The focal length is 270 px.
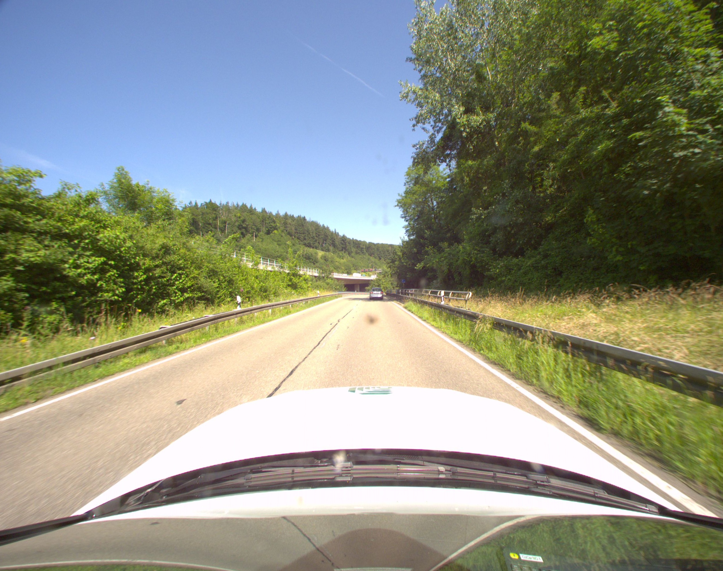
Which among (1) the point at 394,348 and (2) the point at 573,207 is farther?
(2) the point at 573,207

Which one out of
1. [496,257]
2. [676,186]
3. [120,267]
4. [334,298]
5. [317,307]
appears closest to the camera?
[676,186]

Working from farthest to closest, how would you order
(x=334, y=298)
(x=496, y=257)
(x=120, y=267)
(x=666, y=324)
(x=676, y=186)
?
(x=334, y=298) > (x=496, y=257) > (x=120, y=267) > (x=676, y=186) > (x=666, y=324)

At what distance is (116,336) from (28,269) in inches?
83.3

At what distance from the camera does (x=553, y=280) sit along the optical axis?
1292 centimetres

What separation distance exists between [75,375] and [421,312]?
473 inches

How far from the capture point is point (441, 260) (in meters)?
21.7

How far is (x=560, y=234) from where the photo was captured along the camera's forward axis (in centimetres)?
1397

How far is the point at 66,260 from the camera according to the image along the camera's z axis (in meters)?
6.53

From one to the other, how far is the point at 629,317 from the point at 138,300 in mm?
13499

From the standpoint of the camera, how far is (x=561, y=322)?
261 inches

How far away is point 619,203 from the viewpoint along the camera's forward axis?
9187 mm

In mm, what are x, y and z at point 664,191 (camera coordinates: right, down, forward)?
(7610, -2329, 6911)

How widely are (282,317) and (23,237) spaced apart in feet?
31.5

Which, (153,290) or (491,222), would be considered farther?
(491,222)

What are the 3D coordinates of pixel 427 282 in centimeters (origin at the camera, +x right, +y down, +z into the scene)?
(777, -23, 3450)

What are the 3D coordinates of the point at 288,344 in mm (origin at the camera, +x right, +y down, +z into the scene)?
(-2115, 1636, 7372)

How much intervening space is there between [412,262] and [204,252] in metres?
25.6

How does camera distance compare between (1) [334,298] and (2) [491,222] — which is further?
(1) [334,298]

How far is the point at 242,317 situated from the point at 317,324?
10.8 feet

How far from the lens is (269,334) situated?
9.13m

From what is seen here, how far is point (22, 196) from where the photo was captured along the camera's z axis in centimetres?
601

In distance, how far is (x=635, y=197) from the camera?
24.7 feet
